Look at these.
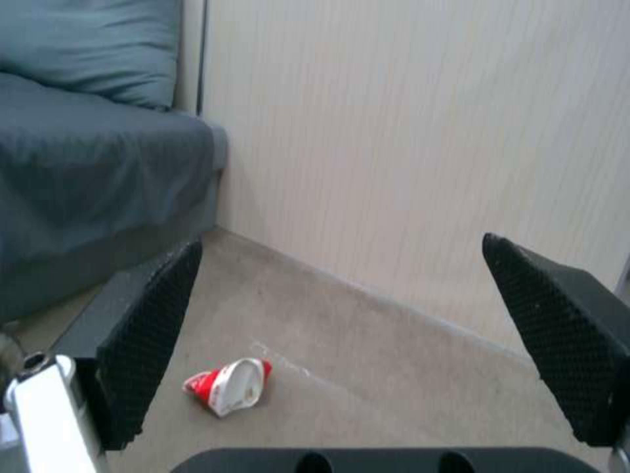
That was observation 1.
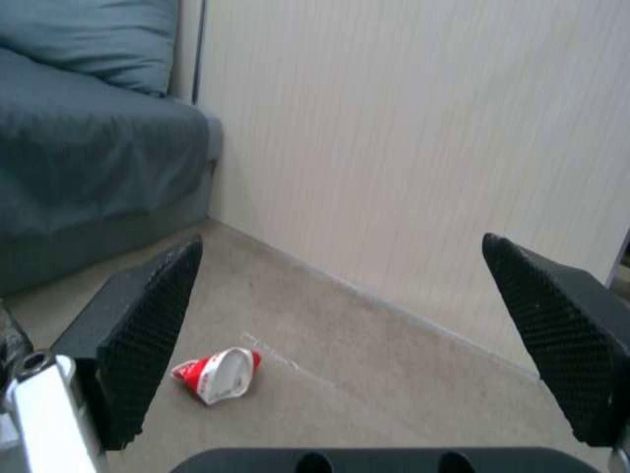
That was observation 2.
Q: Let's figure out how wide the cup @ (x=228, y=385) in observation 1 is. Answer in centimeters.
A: 8.0
